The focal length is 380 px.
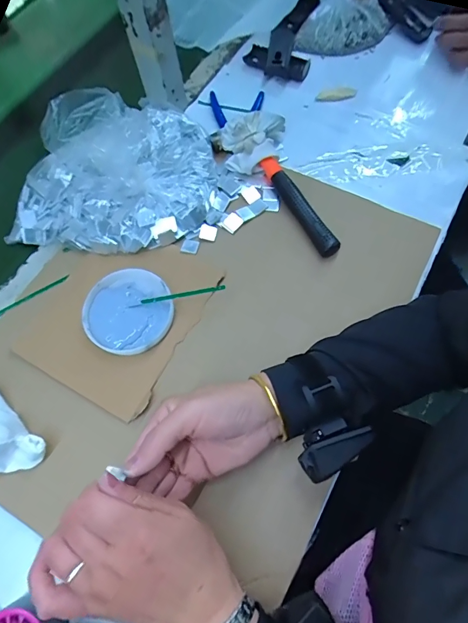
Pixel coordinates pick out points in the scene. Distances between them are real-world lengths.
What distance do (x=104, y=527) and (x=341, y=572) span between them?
276 mm

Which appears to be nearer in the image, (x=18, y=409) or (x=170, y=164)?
(x=18, y=409)

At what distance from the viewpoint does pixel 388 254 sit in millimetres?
615

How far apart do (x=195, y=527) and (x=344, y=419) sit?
15.8 cm

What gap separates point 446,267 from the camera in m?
1.088

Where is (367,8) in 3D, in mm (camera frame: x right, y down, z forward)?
(217, -494, 606)

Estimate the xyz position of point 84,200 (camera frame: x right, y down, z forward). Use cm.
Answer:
(-19.1, -14.1, 48.5)

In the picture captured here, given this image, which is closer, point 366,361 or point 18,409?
point 366,361

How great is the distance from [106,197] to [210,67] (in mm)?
311

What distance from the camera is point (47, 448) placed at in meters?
0.393

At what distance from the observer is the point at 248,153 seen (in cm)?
49.7

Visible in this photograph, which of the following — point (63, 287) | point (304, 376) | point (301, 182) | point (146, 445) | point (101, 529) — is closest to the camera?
point (101, 529)

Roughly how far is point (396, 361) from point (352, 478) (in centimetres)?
19.9

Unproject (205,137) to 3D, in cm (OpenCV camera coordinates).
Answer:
(-3.9, -24.1, 52.2)

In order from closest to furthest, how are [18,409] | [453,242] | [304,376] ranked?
[304,376]
[18,409]
[453,242]

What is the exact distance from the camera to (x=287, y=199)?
48.4 centimetres

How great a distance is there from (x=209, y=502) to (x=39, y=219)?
402 mm

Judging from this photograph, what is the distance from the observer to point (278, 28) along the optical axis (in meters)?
0.615

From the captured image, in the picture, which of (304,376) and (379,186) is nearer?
(304,376)

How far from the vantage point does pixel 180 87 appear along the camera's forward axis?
1.762ft

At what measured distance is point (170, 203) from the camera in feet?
1.540

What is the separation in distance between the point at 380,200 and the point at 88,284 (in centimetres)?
38.6

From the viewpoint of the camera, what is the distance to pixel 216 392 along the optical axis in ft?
1.062
